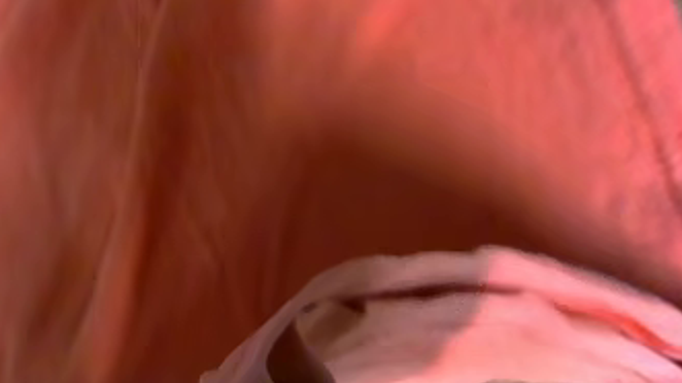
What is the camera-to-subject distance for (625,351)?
202 millimetres

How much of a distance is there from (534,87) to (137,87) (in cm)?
16.1

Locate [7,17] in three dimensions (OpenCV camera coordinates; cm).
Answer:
(-16.6, -8.8, 31.0)

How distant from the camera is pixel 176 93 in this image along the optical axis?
0.269 m

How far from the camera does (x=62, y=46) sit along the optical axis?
29.6 cm

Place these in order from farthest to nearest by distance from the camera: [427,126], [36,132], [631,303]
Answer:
1. [36,132]
2. [427,126]
3. [631,303]

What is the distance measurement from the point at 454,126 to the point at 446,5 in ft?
0.122

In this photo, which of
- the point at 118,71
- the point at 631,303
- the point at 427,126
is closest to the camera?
the point at 631,303

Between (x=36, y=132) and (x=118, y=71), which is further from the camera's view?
(x=36, y=132)

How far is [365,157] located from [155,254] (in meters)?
0.114

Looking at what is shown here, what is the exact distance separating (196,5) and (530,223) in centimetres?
14.5

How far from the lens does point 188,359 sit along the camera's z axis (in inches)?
11.50

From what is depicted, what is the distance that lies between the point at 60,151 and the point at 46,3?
7.1 cm

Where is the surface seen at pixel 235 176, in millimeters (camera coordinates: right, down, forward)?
(-42, -6, 264)

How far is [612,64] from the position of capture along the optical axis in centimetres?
19.6

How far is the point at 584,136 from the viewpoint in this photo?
7.96 inches

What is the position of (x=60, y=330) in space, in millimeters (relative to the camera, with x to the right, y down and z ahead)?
(-150, 75, 341)

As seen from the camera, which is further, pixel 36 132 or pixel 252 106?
pixel 36 132

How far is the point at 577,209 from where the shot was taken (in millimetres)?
207

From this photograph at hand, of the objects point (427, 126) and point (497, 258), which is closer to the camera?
point (497, 258)

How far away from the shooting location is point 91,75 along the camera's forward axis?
29.1cm

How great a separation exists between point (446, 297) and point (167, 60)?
0.475ft

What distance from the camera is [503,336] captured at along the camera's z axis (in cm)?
21.1
